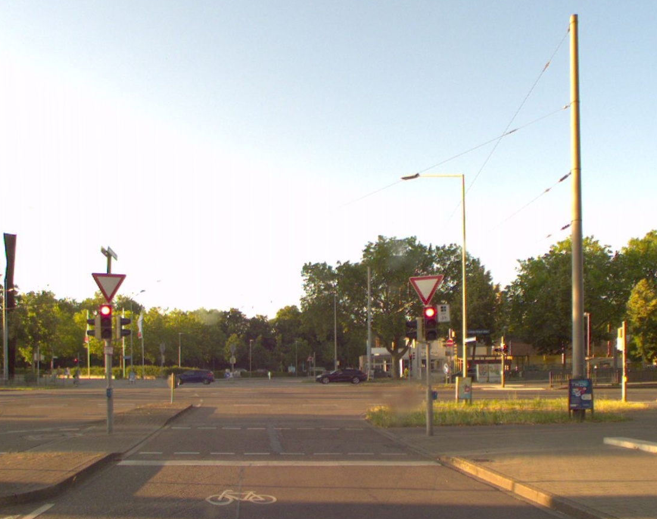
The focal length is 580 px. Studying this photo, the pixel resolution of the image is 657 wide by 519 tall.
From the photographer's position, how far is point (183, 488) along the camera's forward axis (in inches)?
284

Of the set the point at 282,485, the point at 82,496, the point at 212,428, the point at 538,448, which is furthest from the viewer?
the point at 212,428

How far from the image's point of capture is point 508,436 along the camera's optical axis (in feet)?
43.6

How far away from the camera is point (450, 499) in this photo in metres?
6.98

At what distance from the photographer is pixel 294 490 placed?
720 cm

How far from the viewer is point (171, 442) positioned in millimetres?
12110

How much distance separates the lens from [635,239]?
7192 cm

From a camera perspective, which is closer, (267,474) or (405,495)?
(405,495)

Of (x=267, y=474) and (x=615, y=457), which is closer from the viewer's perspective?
(x=267, y=474)

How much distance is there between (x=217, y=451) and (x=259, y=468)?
84.6 inches

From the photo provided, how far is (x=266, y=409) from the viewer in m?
22.3

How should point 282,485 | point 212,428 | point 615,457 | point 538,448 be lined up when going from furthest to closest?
point 212,428 → point 538,448 → point 615,457 → point 282,485

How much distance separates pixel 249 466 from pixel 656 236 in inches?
2969

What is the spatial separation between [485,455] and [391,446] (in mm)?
2644

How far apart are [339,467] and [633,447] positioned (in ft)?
18.5

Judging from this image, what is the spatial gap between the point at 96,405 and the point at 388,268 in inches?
1937

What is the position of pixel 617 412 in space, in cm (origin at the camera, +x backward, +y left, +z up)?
(-1818, -868, -466)

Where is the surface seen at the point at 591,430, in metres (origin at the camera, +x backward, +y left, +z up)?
(-14.43, -6.34, -4.16)

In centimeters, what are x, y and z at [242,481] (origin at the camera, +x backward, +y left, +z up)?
(-786, 126, -314)

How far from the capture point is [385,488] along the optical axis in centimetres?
746

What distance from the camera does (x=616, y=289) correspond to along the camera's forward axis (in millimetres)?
67155

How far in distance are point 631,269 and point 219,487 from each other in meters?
70.5
